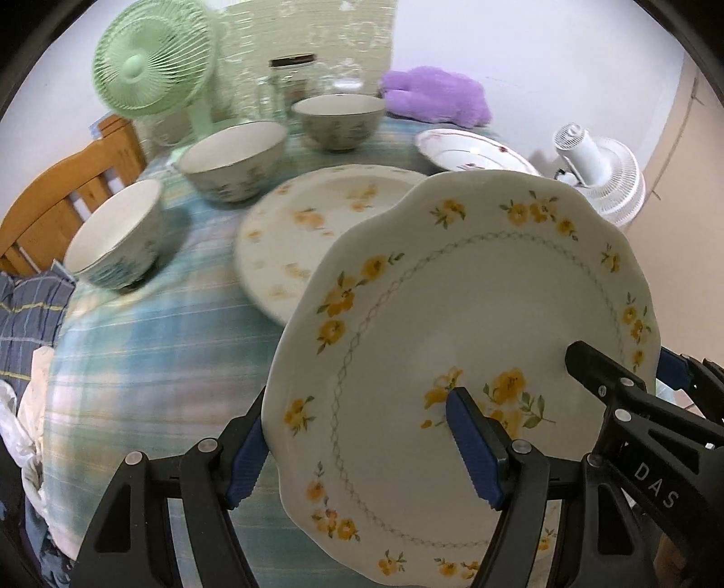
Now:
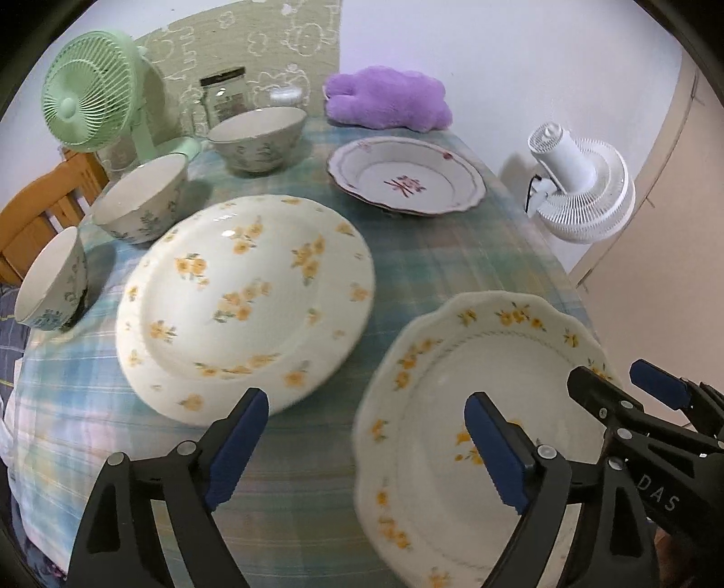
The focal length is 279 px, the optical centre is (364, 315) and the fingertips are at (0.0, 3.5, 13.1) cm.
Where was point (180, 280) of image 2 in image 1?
[300, 230]
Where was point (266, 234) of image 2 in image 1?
[380, 197]
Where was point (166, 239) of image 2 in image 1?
[279, 192]
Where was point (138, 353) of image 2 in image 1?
[283, 287]
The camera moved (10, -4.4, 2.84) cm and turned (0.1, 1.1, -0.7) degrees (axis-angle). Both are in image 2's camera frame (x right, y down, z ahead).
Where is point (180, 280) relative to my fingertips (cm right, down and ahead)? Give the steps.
In image 1: (300, 230)
Lens distortion: too large to triangulate
Estimated depth ~ 20.1 cm
Right of the camera ~ -15.9 cm
Down from the camera ~ -3.0 cm
From the fingertips = (right, down, depth) - fingertips = (-15.9, -3.0, 20.1) - (0.0, 3.5, 13.1) = (-15.9, -6.5, 7.0) cm
Would closing now pinch that exact spot? no
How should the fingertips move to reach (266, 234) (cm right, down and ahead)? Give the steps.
In image 1: (380, 197)
Lens distortion: too large to triangulate
Estimated depth ~ 22.9 cm
Right of the camera ~ -8.8 cm
Down from the camera ~ -7.2 cm
From the fingertips = (right, down, depth) - fingertips = (-8.8, -7.2, 22.9) - (0.0, 3.5, 13.1) = (-8.8, -10.7, 9.8) cm
Would closing now pinch that exact spot? no
